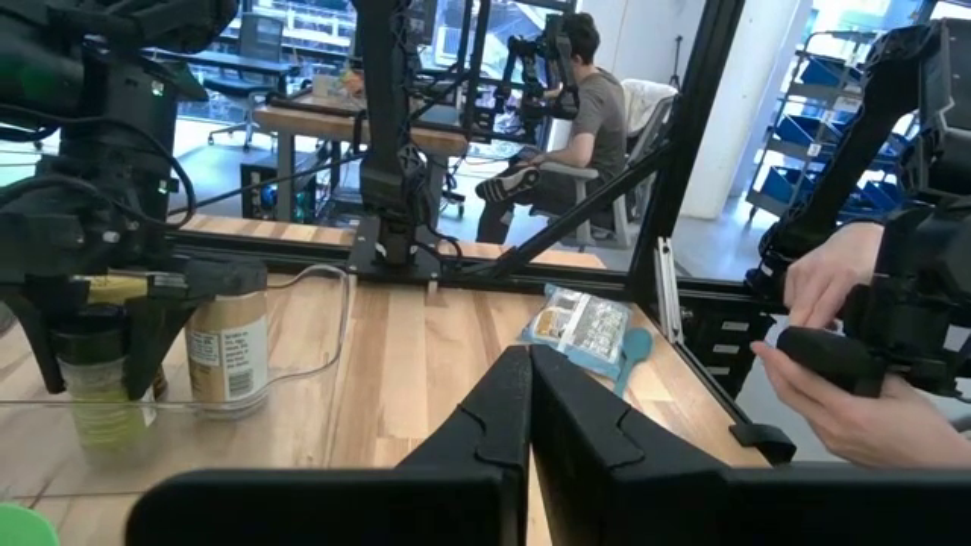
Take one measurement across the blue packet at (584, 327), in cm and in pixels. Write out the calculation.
Real span ≈ 9.8 cm
Edges: (542, 310), (620, 343)
Span in pixels = √((620 - 542)² + (343 - 310)²) = 85 px
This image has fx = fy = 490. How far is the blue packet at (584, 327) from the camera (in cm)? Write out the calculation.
Depth = focal length · real span / span in pixels = 490 · 9.8 / 85 = 56.5 cm
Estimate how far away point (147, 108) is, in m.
0.301
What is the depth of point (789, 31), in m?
3.596
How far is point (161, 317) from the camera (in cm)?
30.9
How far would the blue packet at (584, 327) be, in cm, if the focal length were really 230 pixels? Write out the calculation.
Depth = focal length · real span / span in pixels = 230 · 9.8 / 85 = 26.5 cm
